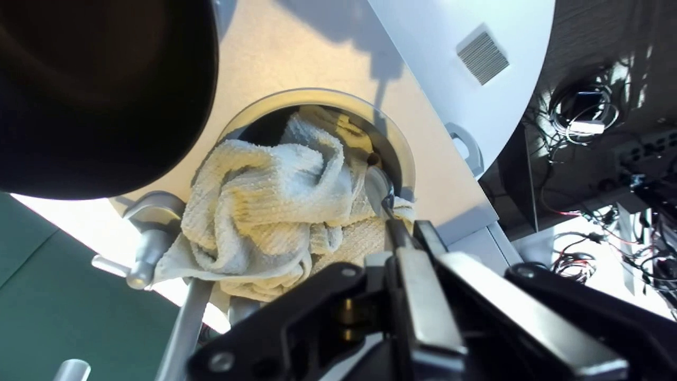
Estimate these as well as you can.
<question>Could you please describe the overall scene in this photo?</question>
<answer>A pale, crumpled towel sits in a round basin set into a light-coloured surface, with a large dark, rounded object at the upper left. The black and silver parts of a gripper reach in from the bottom. Tangled cables lie on the right, and strong light casts shadows across the surface.</answer>
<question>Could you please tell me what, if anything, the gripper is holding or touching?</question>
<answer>The gripper's tips are at the edge of the round basin by the crumpled towel, but it isn't clear whether they are gripping anything.</answer>
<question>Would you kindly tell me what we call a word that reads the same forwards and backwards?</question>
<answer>A palindrome</answer>
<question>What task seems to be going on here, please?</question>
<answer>Possibly moving items in or out of a basin</answer>
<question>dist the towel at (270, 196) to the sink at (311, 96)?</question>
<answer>3.0 inches</answer>
